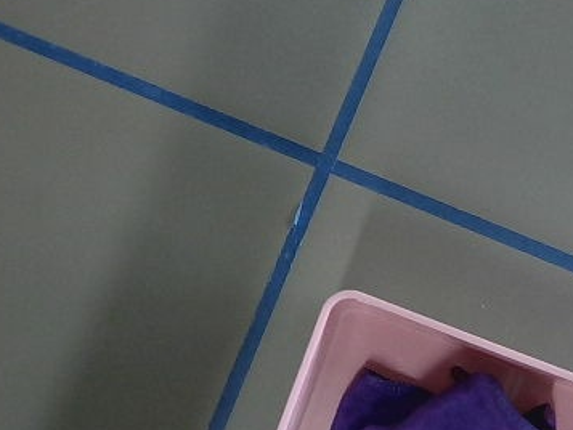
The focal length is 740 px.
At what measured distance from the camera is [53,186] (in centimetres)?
49.2

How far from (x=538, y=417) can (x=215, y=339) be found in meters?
0.20

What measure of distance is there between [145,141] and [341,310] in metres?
0.17

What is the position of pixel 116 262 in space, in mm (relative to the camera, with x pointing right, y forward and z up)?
(-107, 485, -30)

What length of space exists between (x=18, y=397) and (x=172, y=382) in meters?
0.10

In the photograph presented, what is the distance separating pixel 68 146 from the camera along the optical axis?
49.4cm

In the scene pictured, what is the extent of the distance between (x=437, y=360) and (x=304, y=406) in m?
0.09

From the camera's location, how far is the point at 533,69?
18.58 inches

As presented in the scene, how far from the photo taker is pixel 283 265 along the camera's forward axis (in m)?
0.47

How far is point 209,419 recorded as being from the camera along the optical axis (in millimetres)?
471

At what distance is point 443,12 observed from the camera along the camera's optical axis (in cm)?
48.0

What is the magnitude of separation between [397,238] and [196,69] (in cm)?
16.9

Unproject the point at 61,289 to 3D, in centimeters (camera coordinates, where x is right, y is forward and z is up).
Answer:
(-14.1, 48.6, -4.7)

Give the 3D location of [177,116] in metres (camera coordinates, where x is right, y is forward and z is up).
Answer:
(-0.069, 0.489, 0.063)

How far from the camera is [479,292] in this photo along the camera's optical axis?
1.519 ft

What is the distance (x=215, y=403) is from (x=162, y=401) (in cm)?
3.3

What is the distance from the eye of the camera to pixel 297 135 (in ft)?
1.58

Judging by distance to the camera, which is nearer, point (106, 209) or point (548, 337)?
point (548, 337)

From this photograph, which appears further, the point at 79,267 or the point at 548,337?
the point at 79,267

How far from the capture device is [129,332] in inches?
18.90
